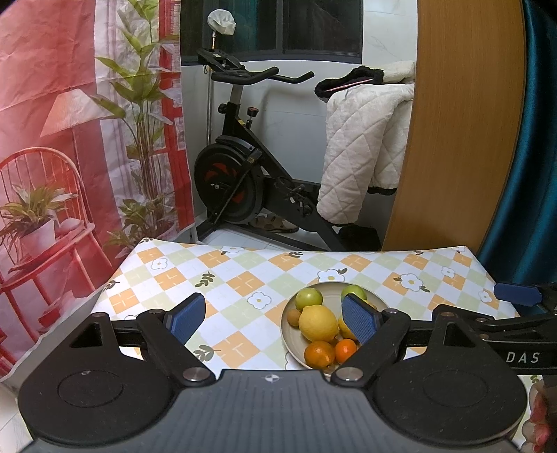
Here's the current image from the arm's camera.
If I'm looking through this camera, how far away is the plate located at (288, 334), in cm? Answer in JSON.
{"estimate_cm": 39.4}
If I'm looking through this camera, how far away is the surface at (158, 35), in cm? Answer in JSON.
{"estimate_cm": 69.9}
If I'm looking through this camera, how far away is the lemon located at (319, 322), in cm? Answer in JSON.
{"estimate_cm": 36.5}
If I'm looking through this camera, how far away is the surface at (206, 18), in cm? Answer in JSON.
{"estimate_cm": 124.7}
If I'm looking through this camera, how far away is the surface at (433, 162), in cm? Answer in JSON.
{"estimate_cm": 58.2}
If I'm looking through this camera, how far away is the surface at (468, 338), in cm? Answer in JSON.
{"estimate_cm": 6.4}
